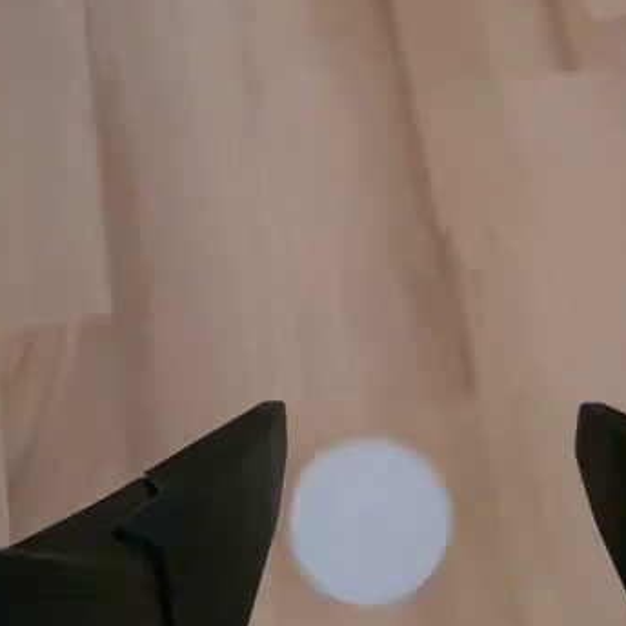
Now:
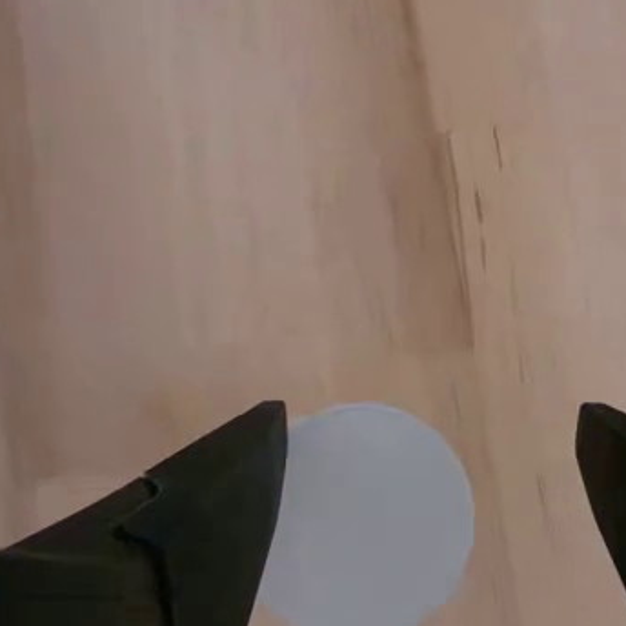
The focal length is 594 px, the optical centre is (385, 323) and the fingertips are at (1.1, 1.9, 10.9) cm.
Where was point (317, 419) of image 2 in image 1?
[343, 454]
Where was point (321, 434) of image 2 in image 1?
[346, 464]
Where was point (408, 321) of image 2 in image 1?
[421, 379]
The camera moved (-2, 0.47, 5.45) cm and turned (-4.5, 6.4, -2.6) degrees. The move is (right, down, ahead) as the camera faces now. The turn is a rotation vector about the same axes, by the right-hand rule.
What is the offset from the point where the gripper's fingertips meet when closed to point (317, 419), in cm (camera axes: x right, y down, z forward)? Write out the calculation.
In image 1: (343, 454)
Lens distortion: small
Corrected for the turn = (343, 454) rotated by (4.5, -6.4, 2.6) degrees = (272, 404)
Parallax in x = 272 - 317 = -45 px
Pixels from centre = 272 - 385 = -113 px
Depth = (focal length * move right - pixels from centre * move ahead) / parallax = (594 * (-2) - (-113) * 5.45) / (-45) = (-1188 - (-615.85)) / (-45) = -572.15 / (-45) = 12.7 cm
Right of the camera = (x - centre x) * depth / focal length = (317 - 385) * 12.7 / 594 = -1.5 cm
Down from the camera = (y - centre y) * depth / focal length = (419 - 323) * 12.7 / 594 = 2.1 cm
From the fingertips = (right, down, depth) - fingertips = (-1.5, 2.1, 12.7) - (1.1, 1.9, 10.9) = (-2.6, 0.2, 1.8) cm
Would the fingertips close on that exact spot? no
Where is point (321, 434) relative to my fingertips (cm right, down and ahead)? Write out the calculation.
In image 1: (346, 464)
Lens distortion: small
Corrected for the turn = (346, 464) rotated by (4.5, -6.4, 2.6) degrees = (274, 414)
Parallax in x = 274 - 321 = -47 px
Pixels from centre = 274 - 385 = -111 px
Depth = (focal length * move right - pixels from centre * move ahead) / parallax = (594 * (-2) - (-111) * 5.45) / (-47) = (-1188 - (-604.95)) / (-47) = -583.05 / (-47) = 12.4 cm
Right of the camera = (x - centre x) * depth / focal length = (321 - 385) * 12.4 / 594 = -1.3 cm
Down from the camera = (y - centre y) * depth / focal length = (434 - 323) * 12.4 / 594 = 2.3 cm
From the fingertips = (right, down, depth) - fingertips = (-1.3, 2.3, 12.4) - (1.1, 1.9, 10.9) = (-2.4, 0.4, 1.5) cm
Would the fingertips close on that exact spot? maybe
